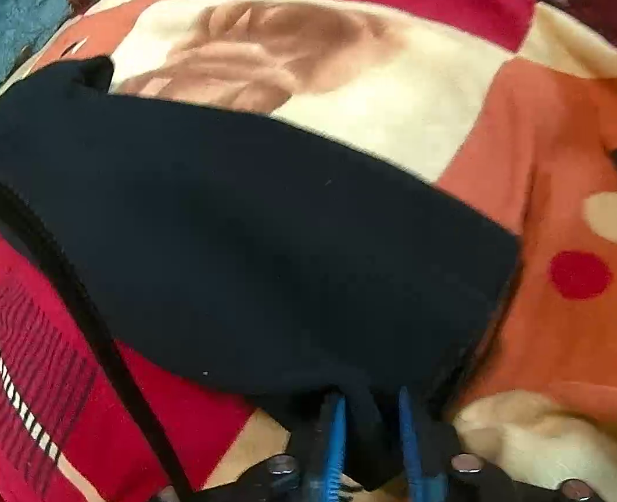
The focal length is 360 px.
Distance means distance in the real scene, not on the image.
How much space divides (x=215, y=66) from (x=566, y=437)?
0.890ft

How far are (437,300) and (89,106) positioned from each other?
245 mm

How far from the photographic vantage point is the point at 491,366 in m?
0.13

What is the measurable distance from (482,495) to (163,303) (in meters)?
0.14

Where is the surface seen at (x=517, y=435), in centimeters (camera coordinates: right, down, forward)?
(5.3, 4.7, 7.2)

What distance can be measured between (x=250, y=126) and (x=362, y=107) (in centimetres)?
6.1

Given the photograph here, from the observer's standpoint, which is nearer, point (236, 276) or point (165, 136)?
point (236, 276)

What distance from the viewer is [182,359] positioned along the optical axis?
0.469ft

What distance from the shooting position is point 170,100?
19.6 centimetres

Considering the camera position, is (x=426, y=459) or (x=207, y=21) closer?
(x=426, y=459)

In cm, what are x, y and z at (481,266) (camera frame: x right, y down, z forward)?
(7.1, 0.5, 13.6)

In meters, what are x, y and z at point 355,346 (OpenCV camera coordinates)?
(0.017, 0.036, 0.129)

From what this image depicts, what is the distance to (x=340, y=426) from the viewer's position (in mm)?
93

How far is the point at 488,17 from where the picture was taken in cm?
21.0

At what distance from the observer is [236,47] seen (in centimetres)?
22.4

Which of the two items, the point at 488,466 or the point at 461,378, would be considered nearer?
the point at 488,466

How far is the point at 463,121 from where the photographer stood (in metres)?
0.17

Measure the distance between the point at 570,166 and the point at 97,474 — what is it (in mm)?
299

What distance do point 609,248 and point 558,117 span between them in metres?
0.09

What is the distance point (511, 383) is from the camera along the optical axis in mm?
122

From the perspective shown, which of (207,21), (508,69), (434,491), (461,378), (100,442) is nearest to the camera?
(434,491)

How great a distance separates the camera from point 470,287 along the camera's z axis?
0.13m

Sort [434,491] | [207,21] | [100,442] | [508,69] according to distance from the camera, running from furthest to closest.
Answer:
[207,21] > [508,69] > [100,442] > [434,491]
